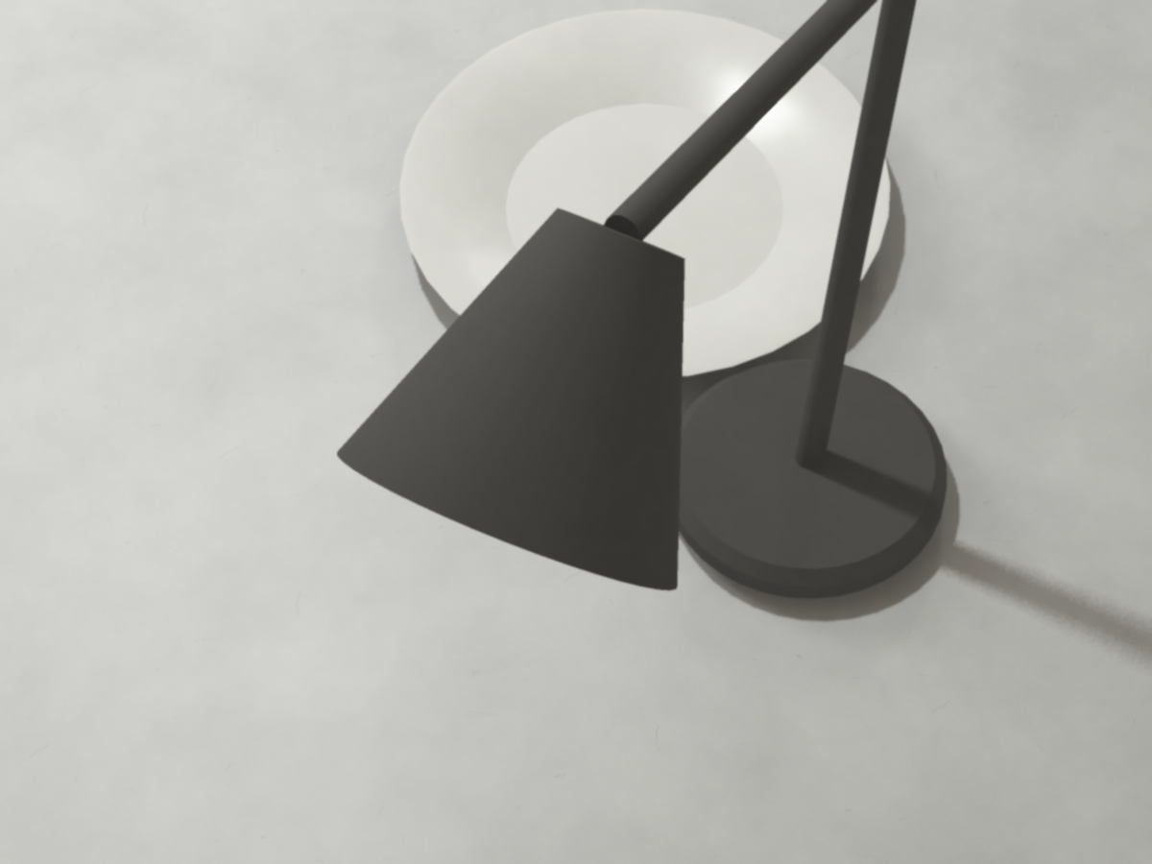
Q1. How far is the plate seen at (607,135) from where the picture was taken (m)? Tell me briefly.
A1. Roughly 1.32 m.

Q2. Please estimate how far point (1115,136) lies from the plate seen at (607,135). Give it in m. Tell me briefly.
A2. Approximately 0.22 m.

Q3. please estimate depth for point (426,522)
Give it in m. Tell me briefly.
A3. I'd say 1.21 m.

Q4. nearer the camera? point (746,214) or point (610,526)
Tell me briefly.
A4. Point (610,526) is in front.

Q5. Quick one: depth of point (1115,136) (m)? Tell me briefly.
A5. 1.32 m from the camera.

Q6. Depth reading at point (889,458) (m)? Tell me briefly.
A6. 1.20 m, roughly.

